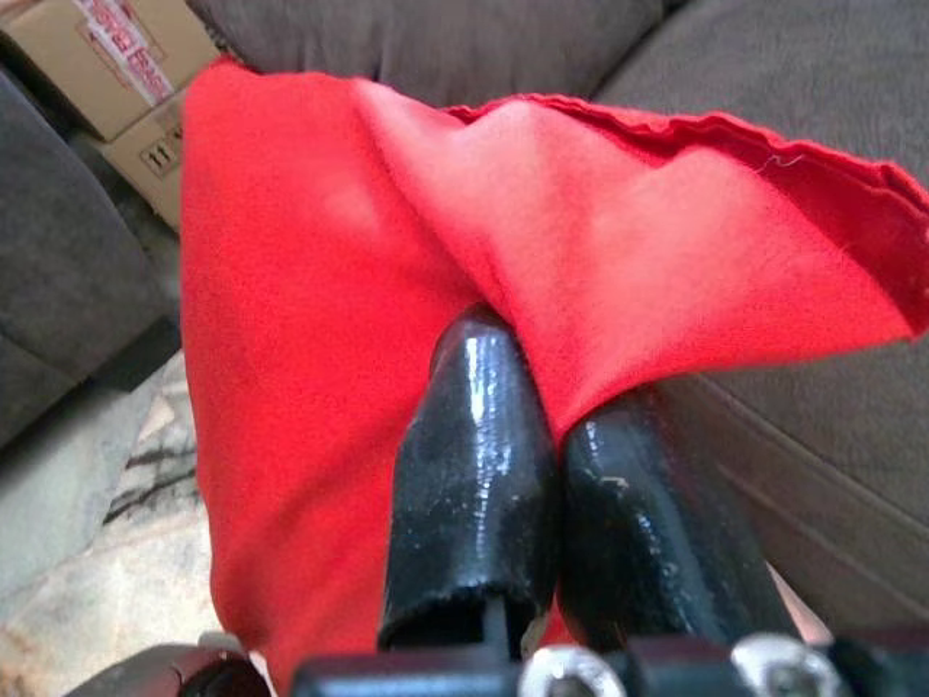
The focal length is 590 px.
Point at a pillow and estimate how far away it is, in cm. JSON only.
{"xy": [466, 51], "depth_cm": 24.5}
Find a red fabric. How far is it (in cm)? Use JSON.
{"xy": [305, 221], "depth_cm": 12.2}
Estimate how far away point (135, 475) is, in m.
0.82
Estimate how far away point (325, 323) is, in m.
0.11
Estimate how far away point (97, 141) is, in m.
0.89
